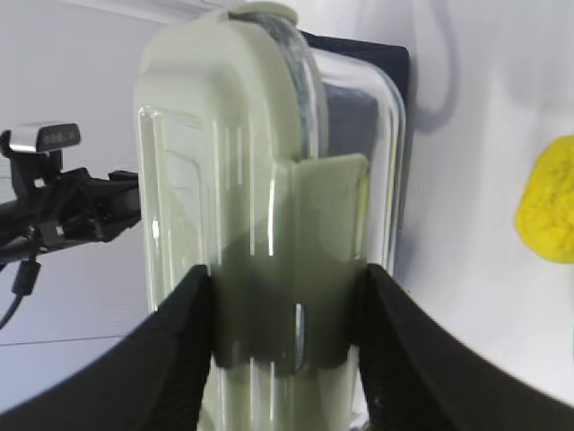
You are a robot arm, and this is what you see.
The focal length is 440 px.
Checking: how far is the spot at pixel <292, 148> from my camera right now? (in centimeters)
Along the camera's viewing axis, the spot at pixel <292, 148> is 9.0 centimeters out.

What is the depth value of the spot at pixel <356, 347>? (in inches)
The spot at pixel <356, 347> is at a depth of 4.3 inches.

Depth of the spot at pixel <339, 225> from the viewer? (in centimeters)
The spot at pixel <339, 225> sits 9.5 centimeters from the camera.

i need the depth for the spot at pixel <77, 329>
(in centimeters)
Relative to the camera, the spot at pixel <77, 329> sits at a depth of 104.8 centimeters.

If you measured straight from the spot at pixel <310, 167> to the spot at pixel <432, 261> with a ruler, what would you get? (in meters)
From the spot at pixel <310, 167> to the spot at pixel <432, 261> it is 0.285 meters.

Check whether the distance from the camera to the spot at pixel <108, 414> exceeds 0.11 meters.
no

